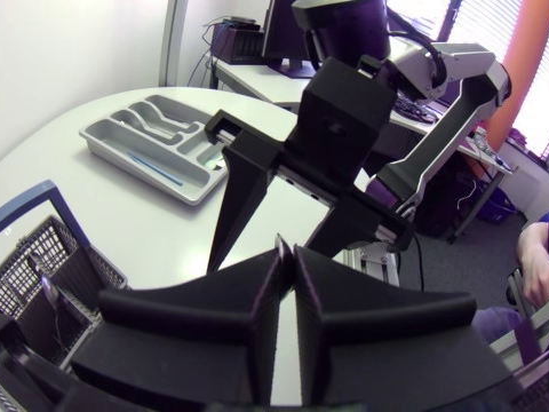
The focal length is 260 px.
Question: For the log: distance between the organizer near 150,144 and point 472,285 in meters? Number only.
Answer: 1.947

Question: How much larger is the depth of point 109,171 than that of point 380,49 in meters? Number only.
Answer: 0.327

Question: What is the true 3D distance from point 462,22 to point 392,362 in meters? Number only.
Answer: 2.655

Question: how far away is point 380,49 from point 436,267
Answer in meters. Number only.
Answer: 1.686

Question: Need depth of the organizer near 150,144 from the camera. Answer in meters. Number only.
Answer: 0.498

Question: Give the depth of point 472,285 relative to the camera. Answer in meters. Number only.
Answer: 1.337

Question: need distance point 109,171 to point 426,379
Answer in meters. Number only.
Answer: 0.587

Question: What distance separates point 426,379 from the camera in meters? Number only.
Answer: 0.028

